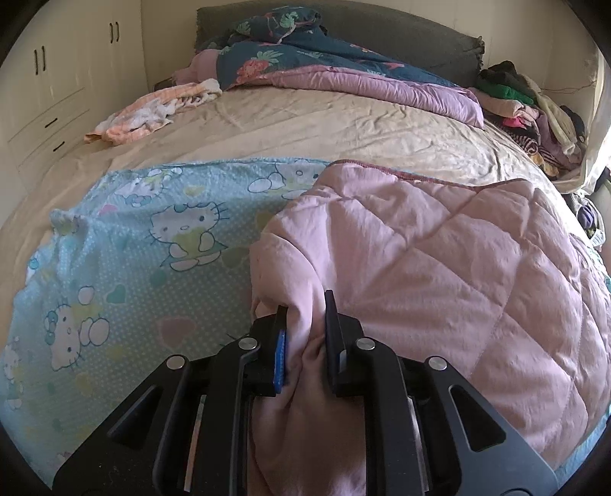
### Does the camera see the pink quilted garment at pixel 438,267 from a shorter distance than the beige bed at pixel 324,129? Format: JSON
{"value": true}

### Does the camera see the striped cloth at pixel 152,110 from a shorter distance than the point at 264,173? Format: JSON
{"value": false}

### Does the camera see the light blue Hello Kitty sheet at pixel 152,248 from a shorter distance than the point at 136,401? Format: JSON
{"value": false}

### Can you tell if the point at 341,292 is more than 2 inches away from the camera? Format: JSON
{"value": true}

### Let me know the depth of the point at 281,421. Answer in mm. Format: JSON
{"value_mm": 72}

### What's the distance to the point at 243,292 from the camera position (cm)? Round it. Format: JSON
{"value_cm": 19}

